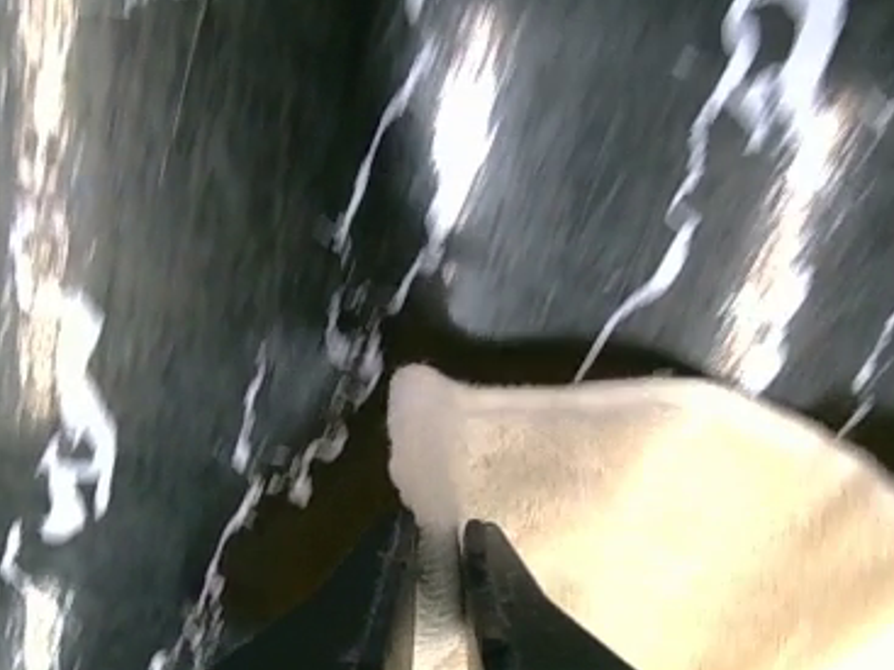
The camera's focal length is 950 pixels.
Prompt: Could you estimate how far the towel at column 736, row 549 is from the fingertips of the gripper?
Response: approx. 84 millimetres

